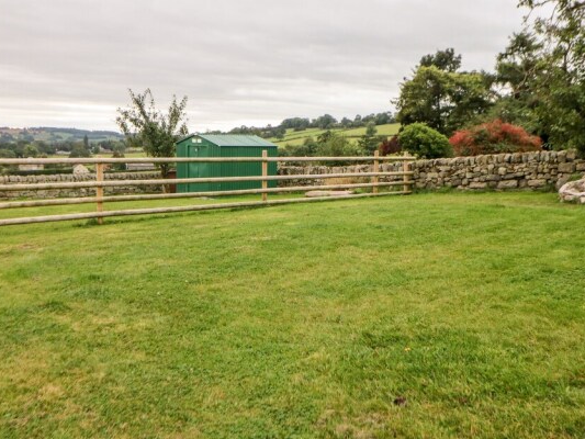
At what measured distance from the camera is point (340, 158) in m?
10.7

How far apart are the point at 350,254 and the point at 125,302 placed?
228cm

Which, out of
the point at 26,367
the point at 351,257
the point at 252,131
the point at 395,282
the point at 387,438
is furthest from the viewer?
the point at 252,131

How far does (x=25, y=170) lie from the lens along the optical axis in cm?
1771

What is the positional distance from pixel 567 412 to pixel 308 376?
117 cm

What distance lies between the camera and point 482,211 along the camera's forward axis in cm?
679

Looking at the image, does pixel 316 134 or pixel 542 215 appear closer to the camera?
pixel 542 215

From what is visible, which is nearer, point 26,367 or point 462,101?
point 26,367

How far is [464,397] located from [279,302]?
5.39 ft

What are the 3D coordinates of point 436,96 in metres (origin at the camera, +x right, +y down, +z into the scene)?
(8.66, -7.43, 27.21)

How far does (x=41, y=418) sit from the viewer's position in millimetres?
2092

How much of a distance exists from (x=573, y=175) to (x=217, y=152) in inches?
384

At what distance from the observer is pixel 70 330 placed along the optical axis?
3.02 meters

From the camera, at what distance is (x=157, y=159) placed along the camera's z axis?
806 cm

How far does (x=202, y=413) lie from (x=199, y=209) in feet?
21.6

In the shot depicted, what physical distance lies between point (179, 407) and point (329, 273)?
2183 millimetres

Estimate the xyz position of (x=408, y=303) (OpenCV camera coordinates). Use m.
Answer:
(0.84, 0.61, 3.28)

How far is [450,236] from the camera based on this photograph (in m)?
5.28

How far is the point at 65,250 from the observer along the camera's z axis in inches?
208

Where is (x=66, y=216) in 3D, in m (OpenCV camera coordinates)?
(-3.51, -0.04, 7.23)

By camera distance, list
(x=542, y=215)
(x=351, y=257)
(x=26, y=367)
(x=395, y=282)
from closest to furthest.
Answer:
(x=26, y=367)
(x=395, y=282)
(x=351, y=257)
(x=542, y=215)

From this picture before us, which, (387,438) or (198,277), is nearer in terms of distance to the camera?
(387,438)

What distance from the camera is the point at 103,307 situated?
134 inches
